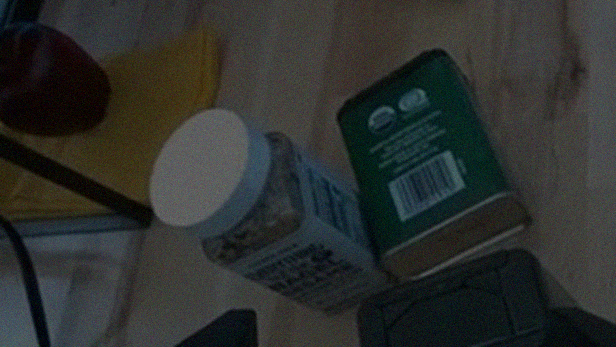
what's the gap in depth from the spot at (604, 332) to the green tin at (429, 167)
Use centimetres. approximately 18.8 centimeters
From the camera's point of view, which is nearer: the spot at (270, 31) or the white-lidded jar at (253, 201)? the white-lidded jar at (253, 201)
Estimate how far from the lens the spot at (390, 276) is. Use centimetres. approximately 29.1 centimeters
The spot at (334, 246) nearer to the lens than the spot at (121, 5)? yes
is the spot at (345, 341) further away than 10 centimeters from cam yes
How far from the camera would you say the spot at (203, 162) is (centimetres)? approximately 24.1 centimeters
